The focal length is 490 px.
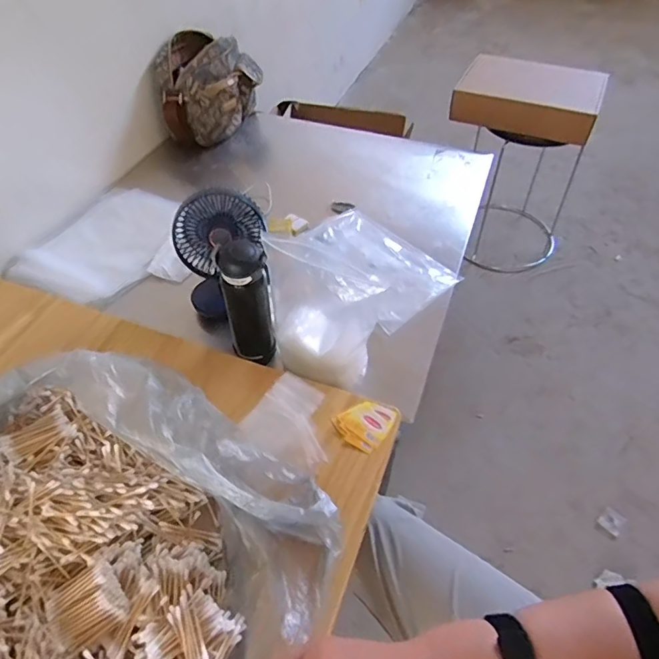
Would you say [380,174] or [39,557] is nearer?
[39,557]

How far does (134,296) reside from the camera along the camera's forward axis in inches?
34.78

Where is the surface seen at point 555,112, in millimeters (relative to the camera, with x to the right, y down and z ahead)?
(577, -555, 1255)

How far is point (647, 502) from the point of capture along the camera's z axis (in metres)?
1.14

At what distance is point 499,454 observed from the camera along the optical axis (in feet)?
3.95

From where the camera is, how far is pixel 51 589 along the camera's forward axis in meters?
0.52

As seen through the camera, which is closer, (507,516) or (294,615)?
(294,615)

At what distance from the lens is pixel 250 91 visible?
4.182ft

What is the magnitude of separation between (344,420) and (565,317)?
1118mm

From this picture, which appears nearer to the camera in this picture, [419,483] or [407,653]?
[407,653]

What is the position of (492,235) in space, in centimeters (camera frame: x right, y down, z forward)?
(58.8, -33.8, 177.1)

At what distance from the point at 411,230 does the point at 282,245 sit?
483 millimetres

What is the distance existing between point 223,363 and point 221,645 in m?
0.38

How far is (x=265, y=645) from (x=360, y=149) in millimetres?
1091

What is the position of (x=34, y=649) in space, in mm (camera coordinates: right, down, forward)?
(-290, 314, 483)

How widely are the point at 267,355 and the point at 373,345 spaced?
0.572 ft

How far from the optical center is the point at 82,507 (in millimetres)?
538

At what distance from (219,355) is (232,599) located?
34.8 centimetres

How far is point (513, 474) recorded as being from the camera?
46.09 inches

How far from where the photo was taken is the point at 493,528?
1084 mm

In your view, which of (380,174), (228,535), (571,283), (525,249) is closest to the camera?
(228,535)

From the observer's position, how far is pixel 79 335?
0.77 metres

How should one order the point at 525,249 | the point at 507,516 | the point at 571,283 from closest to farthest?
the point at 507,516 < the point at 571,283 < the point at 525,249
